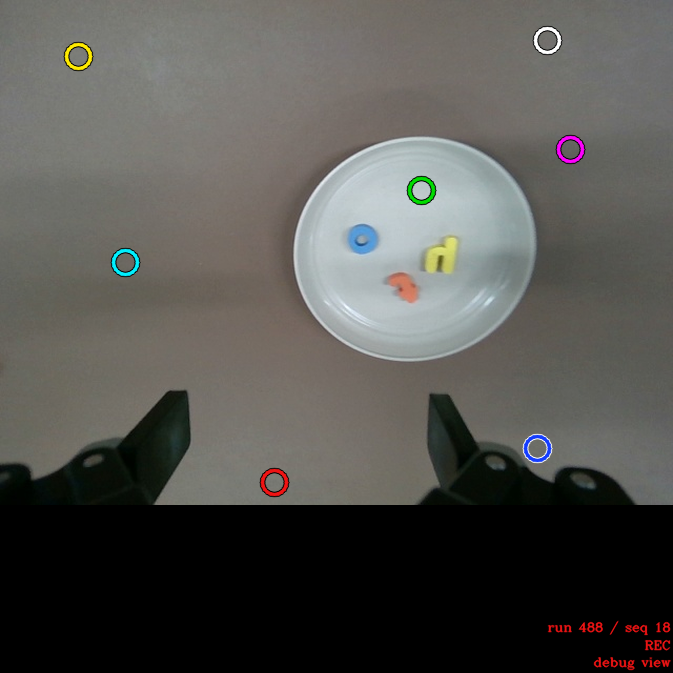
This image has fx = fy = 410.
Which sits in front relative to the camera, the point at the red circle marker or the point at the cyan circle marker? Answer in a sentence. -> Comparing the point at the red circle marker and the point at the cyan circle marker, the smaller distance from the camera belongs to the point at the cyan circle marker.
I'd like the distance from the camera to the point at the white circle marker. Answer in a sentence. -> The point at the white circle marker lies at roughly 11.7 in from the camera.
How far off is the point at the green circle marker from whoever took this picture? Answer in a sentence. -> Seen from the camera, the point at the green circle marker lies at a depth of 13.2 in.
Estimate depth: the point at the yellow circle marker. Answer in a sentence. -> The point at the yellow circle marker sits 12.6 in from the camera.
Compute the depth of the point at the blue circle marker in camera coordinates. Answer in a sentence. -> The point at the blue circle marker sits 16.8 in from the camera.
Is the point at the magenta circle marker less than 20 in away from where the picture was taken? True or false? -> true
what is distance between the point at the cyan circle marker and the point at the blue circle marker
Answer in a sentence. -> Going straight from the point at the cyan circle marker to the point at the blue circle marker covers 18.0 in.
